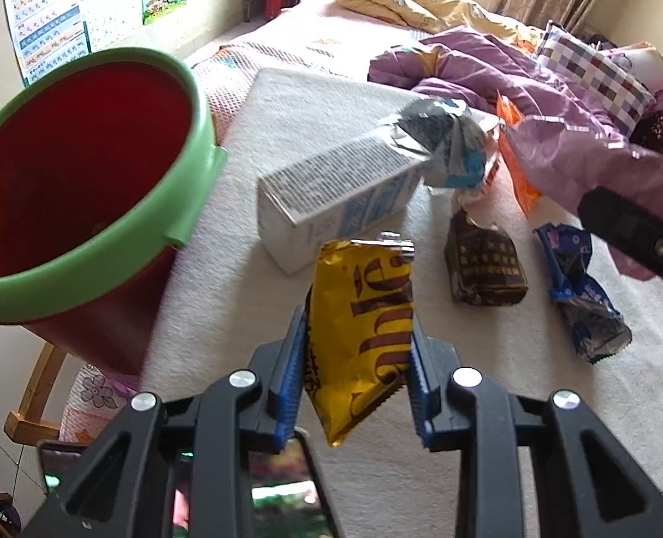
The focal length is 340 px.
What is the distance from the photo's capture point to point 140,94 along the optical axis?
22.9cm

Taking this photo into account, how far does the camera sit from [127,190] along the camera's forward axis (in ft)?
1.036

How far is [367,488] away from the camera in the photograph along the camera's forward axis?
0.146 metres

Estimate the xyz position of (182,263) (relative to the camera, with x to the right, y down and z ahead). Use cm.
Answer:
(-9.1, -0.2, 19.2)

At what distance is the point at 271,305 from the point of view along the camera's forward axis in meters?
0.190

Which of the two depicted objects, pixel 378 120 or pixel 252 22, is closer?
pixel 378 120

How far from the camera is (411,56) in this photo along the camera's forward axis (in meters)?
0.822

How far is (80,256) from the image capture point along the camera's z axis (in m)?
0.122

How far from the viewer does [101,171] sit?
0.941 feet

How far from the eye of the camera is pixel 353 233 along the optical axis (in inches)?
8.33

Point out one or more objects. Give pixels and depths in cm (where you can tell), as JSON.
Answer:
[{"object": "yellow snack wrapper", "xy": [362, 325], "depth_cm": 9.7}, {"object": "blue cookie wrapper", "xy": [583, 292]}, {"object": "pale mat", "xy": [504, 343], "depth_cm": 19.8}, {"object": "white milk carton", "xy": [337, 199], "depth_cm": 16.8}, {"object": "crumpled silver-and-blue wrapper", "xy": [447, 145], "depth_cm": 20.7}, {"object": "dark brown packet", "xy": [485, 265], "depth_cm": 18.9}]

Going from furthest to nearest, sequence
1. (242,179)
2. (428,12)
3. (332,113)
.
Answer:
(428,12), (332,113), (242,179)

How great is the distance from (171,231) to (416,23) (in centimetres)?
171.7

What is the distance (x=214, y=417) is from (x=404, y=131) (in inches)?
8.11

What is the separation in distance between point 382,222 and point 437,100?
0.350 feet

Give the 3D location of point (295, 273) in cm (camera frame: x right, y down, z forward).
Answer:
(-2.2, 0.3, 20.2)

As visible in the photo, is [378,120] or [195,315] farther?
[378,120]

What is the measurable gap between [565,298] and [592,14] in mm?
2973
